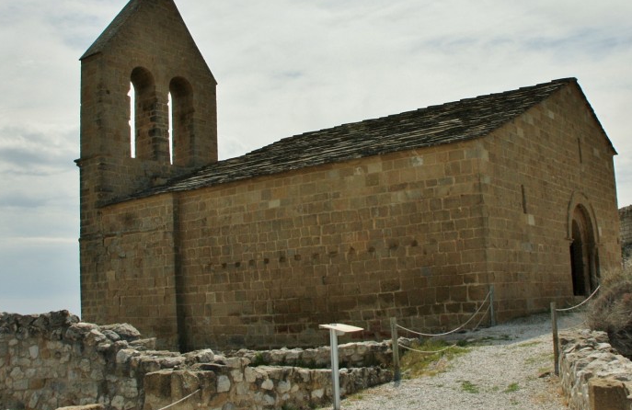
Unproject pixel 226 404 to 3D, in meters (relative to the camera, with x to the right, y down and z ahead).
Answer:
(-0.89, 2.00, 7.88)

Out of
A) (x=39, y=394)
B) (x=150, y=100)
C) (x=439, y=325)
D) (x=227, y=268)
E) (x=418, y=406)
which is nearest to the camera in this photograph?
(x=418, y=406)

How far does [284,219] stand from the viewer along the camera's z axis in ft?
54.3

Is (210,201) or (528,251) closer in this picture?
(528,251)

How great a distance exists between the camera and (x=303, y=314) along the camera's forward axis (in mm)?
16021

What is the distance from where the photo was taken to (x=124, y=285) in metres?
19.8

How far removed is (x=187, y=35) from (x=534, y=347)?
15296 mm

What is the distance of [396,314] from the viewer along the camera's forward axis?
14626 mm

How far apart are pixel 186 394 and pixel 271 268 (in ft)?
30.0

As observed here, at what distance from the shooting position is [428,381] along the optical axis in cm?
1016

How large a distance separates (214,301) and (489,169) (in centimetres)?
714

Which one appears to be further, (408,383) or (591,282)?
(591,282)

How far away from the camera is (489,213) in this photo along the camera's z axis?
13985mm

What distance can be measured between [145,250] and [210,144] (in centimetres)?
470

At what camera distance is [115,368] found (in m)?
9.96

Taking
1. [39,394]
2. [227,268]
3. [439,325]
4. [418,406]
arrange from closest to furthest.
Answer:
[418,406], [39,394], [439,325], [227,268]

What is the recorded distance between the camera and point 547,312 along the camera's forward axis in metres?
15.3

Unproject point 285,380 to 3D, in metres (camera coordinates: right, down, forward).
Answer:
(-0.34, 1.96, 8.78)

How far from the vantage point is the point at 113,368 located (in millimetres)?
9991

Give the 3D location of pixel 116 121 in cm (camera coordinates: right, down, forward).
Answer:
(-531, -222, 2068)

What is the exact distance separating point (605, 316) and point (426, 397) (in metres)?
2.58

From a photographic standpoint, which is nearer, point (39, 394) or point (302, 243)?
point (39, 394)

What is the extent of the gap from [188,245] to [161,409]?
11152 mm
